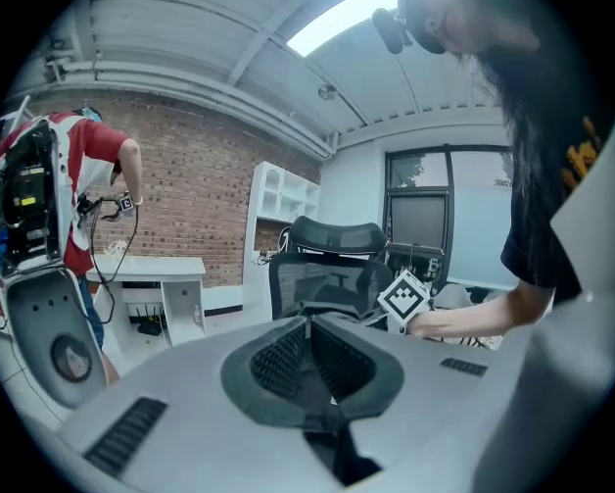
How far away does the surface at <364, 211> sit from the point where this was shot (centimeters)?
193.8
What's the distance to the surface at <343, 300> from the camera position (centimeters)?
58.6
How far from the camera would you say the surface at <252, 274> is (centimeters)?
157.6
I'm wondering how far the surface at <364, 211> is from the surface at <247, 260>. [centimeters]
166.0
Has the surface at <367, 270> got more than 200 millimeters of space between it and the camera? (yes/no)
Yes.
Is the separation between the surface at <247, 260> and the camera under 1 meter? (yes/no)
No.
